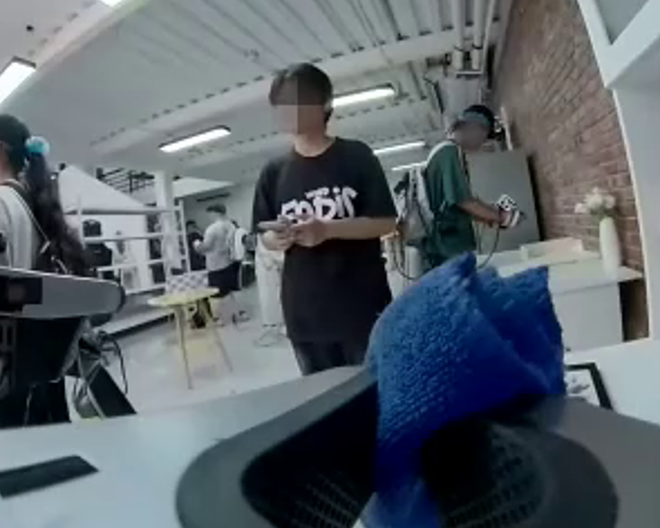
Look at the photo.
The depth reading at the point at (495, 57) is 2.67 m.
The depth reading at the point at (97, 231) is 4.84 m.
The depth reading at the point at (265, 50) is 2.90 m.
